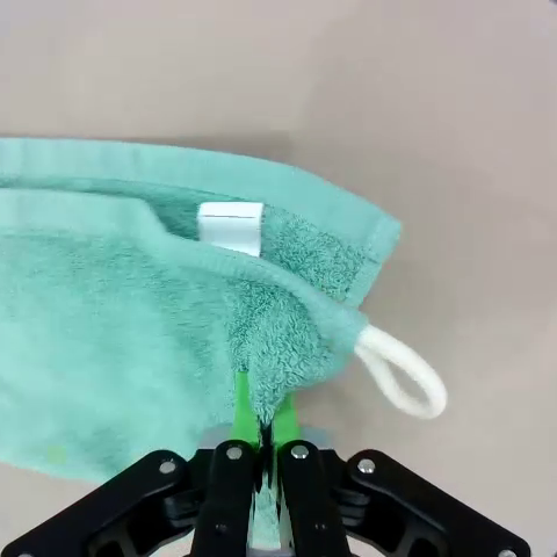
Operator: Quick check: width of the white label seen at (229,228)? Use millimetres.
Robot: Somewhere near 24 millimetres.
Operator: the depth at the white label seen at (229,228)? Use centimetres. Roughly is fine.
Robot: The camera is 16 centimetres from the white label seen at (229,228).
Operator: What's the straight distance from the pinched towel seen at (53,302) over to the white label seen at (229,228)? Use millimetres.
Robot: Around 87 millimetres, point to point.
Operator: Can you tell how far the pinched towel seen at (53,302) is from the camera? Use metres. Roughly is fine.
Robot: Estimated at 0.17 metres.
